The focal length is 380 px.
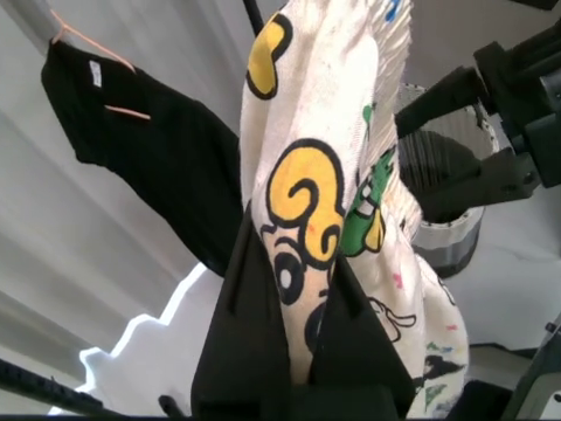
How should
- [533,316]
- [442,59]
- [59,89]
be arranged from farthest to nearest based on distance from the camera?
[442,59] → [533,316] → [59,89]

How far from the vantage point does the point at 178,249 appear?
128.1 cm

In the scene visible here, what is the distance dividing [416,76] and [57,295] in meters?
1.634

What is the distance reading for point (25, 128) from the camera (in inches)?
32.18

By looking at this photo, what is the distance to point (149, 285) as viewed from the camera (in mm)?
1266

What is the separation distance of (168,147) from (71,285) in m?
0.755

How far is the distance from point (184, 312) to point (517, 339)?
1.006m

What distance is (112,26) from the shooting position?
2.802 feet

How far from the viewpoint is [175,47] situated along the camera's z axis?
100.3 centimetres

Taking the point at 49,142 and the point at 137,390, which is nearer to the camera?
the point at 49,142

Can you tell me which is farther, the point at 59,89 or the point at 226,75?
the point at 226,75

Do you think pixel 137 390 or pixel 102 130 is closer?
pixel 102 130

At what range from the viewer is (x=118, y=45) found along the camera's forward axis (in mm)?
893

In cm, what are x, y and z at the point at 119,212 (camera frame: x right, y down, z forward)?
(-47.0, 0.6, 106.8)

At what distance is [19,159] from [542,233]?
1.423 metres

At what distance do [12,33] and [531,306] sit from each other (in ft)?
4.602

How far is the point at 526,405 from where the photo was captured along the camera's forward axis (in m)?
0.393

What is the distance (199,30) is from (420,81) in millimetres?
1086

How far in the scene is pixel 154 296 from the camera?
1.305m

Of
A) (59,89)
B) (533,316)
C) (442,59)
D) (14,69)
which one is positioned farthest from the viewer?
(442,59)

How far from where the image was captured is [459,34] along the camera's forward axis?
147.9cm

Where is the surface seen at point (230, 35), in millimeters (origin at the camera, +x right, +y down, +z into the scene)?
(-144, -504, 1084)

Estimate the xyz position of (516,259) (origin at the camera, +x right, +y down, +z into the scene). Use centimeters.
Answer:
(66.9, 14.0, 113.6)
